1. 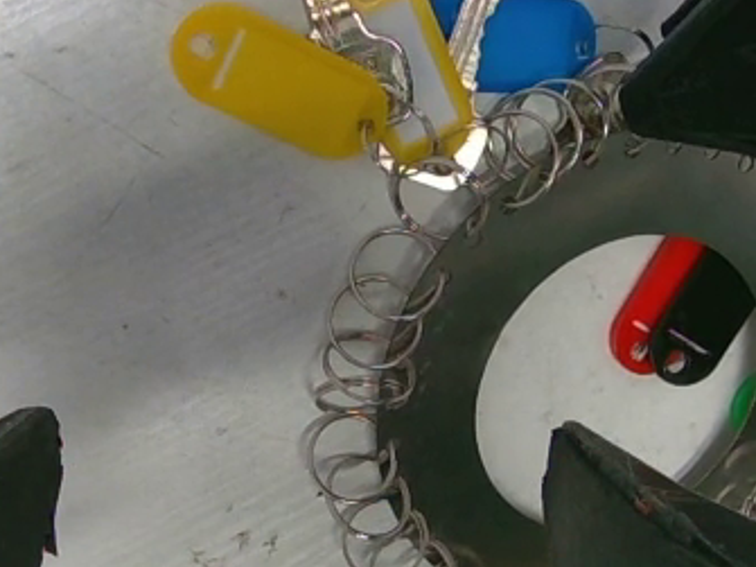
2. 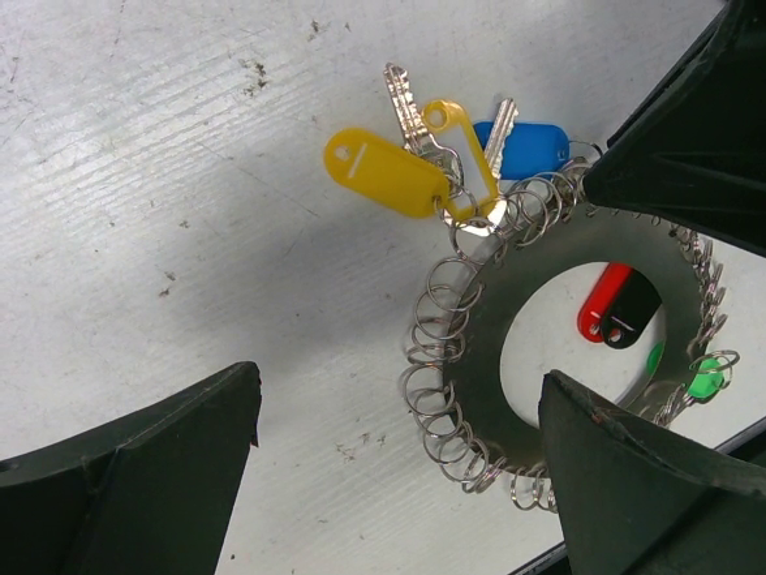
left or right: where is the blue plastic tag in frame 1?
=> Right.
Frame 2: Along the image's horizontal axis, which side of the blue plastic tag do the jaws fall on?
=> Left.
